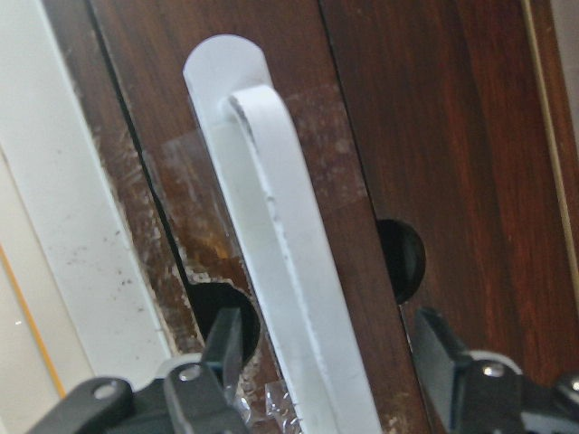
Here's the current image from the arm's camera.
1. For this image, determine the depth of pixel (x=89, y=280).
14.9 centimeters
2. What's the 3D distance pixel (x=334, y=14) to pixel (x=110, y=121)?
9.2 centimeters
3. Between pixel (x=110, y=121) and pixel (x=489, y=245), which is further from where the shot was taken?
pixel (x=489, y=245)
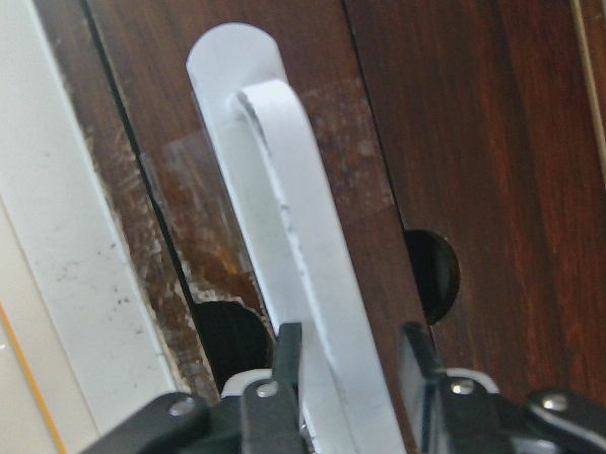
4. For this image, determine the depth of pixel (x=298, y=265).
12.8 centimeters
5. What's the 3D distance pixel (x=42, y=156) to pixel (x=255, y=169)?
6.3 centimeters
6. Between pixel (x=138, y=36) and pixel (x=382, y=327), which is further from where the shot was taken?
pixel (x=382, y=327)
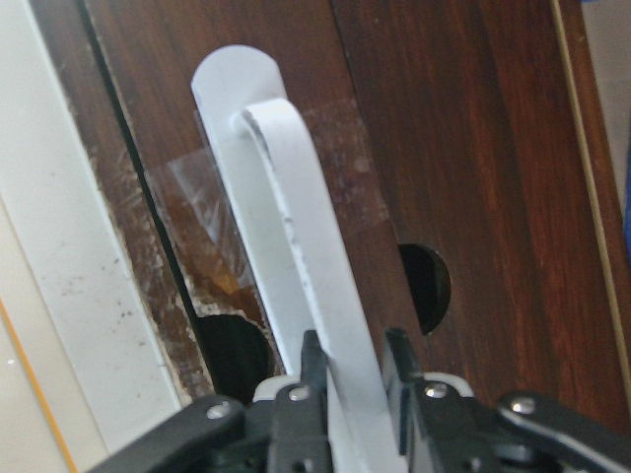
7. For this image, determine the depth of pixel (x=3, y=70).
13.7 centimeters
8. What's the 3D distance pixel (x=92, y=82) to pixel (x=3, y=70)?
2.5 centimeters
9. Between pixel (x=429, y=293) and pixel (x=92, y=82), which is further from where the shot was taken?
pixel (x=429, y=293)
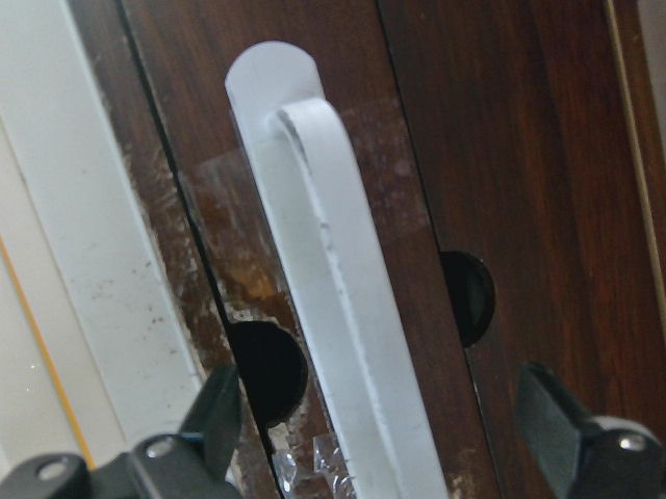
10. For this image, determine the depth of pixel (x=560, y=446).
11.3 centimeters
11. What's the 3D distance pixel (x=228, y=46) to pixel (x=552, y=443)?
14.3 centimeters
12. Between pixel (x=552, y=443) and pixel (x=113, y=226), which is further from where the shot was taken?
pixel (x=113, y=226)
